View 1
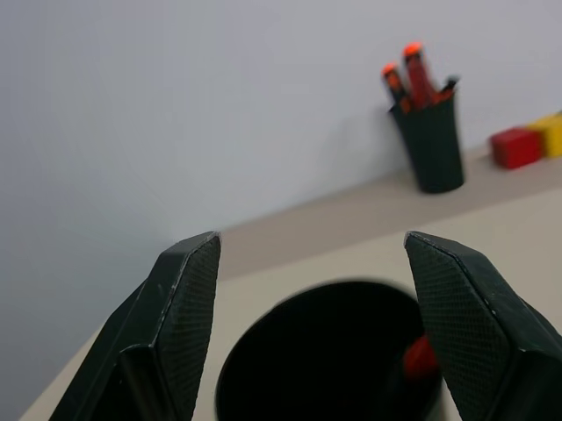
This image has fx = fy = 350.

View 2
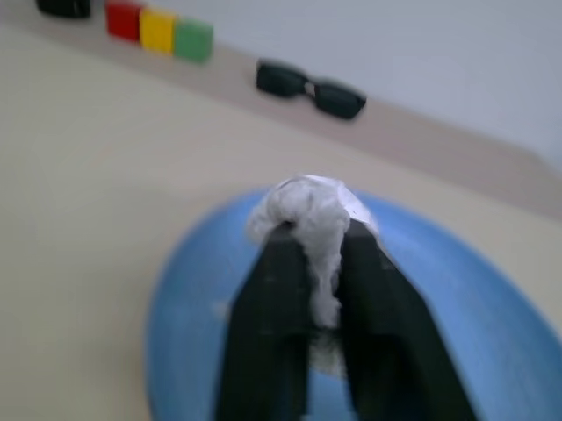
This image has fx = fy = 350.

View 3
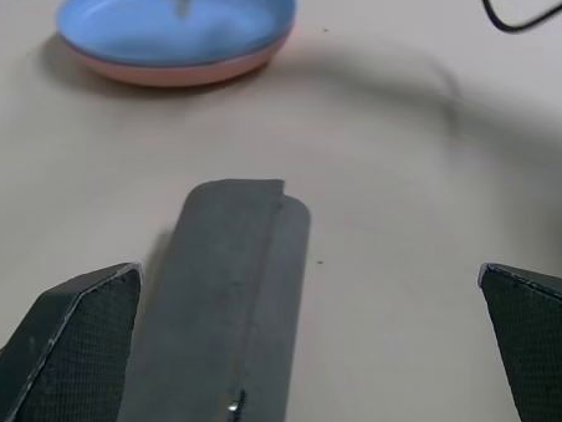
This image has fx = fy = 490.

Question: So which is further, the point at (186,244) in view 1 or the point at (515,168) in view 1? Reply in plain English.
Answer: Of the point at (186,244) in view 1 and the point at (515,168) in view 1, the camera is farther from the point at (515,168) in view 1.

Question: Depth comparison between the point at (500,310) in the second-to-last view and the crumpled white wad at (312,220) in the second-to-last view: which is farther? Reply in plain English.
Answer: In terms of distance to the camera, between the point at (500,310) in the second-to-last view and the crumpled white wad at (312,220) in the second-to-last view the larger belongs to the point at (500,310) in the second-to-last view.

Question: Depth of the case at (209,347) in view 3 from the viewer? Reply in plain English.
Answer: The distance from the camera to the case at (209,347) in view 3 comes out to 0.165m.

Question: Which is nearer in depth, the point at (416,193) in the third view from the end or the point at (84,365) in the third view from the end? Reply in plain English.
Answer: The nearer to the camera, of the point at (416,193) in the third view from the end and the point at (84,365) in the third view from the end, is the point at (84,365) in the third view from the end.

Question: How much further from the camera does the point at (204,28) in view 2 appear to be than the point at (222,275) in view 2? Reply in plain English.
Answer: Subtracting the depth of the point at (222,275) in view 2 from that of the point at (204,28) in view 2 gives 0.274m.

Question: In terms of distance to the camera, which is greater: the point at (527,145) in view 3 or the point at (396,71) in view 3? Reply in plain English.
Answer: As for the point at (527,145) in view 3 and the point at (396,71) in view 3, the farther away is the point at (396,71) in view 3.

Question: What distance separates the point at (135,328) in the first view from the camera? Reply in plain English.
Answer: The distance from the camera to the point at (135,328) in the first view comes out to 0.061m.

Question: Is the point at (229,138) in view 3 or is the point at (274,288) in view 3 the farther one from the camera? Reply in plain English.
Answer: Between the point at (229,138) in view 3 and the point at (274,288) in view 3, the greater distance from the camera belongs to the point at (229,138) in view 3.

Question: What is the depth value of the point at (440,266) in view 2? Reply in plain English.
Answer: The point at (440,266) in view 2 has a depth from the camera of 0.215m.

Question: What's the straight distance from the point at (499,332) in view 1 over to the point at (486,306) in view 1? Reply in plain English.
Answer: The point at (486,306) in view 1 lies at a distance from the point at (499,332) in view 1 of about 0.005m.

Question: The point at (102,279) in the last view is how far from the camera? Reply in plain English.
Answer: The point at (102,279) in the last view appears at a camera distance of 0.083m.

